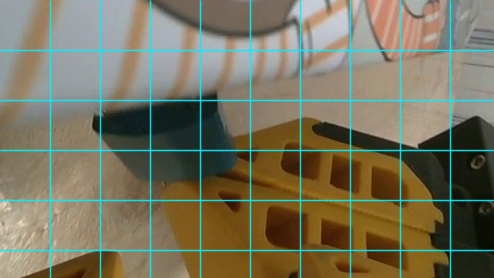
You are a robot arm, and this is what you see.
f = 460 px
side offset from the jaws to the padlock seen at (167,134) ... Left 9 mm
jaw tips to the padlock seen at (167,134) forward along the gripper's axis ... 7 mm
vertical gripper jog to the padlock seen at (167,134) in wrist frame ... Up 28 mm
